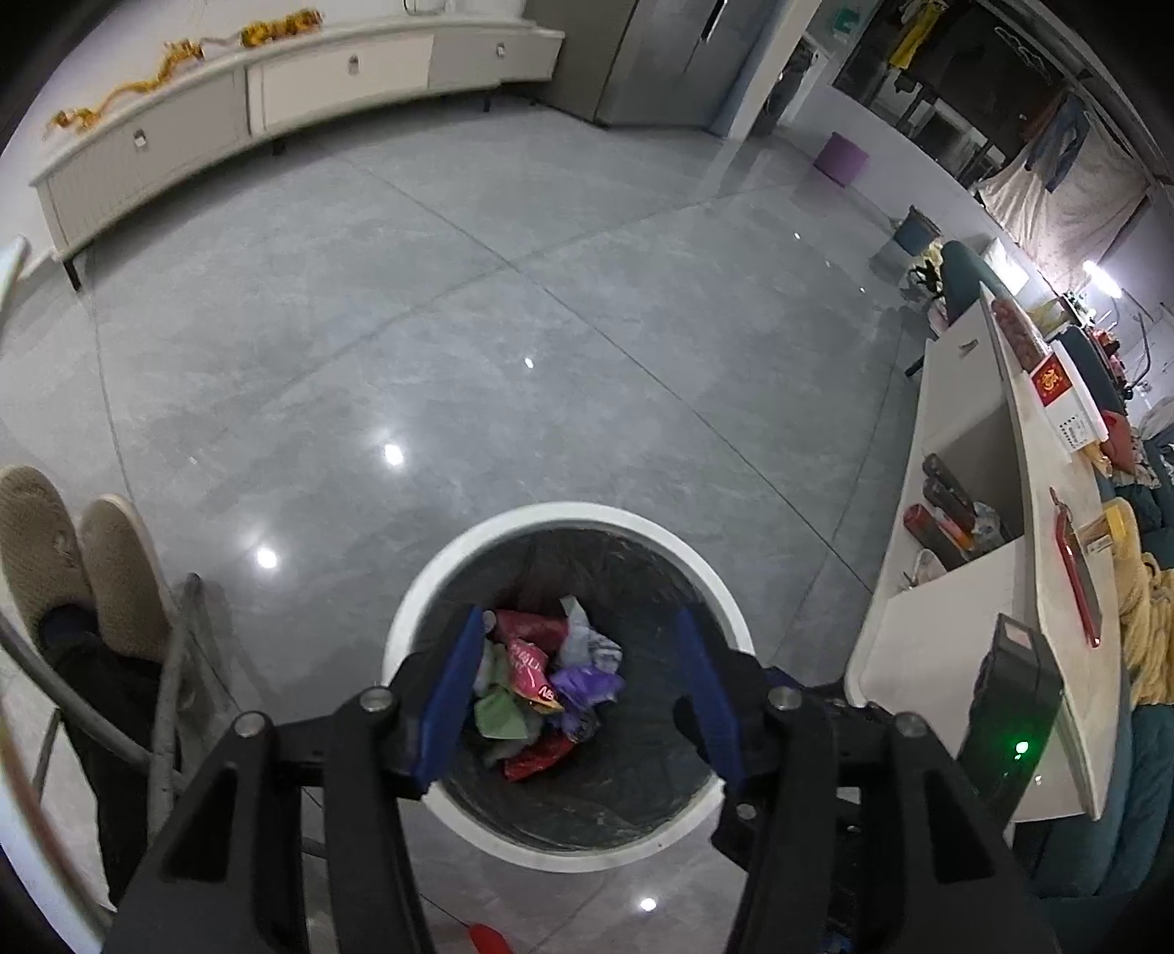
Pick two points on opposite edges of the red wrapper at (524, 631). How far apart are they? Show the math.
Actual span ≈ 6.4 cm
Edges: (496, 627), (565, 638)
Span in the image = sqrt((565 - 496)^2 + (638 - 627)^2) = 70 px
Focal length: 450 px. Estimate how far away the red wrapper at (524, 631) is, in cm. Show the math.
Distance = focal length * actual span / span in the image = 450 * 6.4 / 70 = 41.1 cm
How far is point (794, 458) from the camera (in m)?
0.767
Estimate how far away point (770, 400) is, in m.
0.819
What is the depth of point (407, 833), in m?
0.370
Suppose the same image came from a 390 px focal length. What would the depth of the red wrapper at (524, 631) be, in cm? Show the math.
Distance = focal length * actual span / span in the image = 390 * 6.4 / 70 = 35.7 cm
